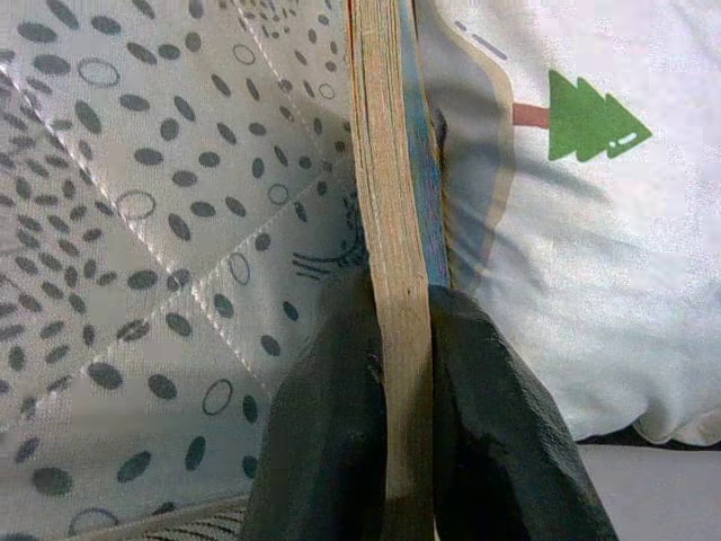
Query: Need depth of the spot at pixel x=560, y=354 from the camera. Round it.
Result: 0.24 metres.
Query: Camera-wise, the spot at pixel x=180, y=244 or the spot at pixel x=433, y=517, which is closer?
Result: The spot at pixel x=433, y=517.
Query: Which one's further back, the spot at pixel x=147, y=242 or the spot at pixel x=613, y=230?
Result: The spot at pixel x=613, y=230.
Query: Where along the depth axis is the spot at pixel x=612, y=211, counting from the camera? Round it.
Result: 0.22 metres.
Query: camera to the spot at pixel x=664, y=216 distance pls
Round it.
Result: 0.22 metres.
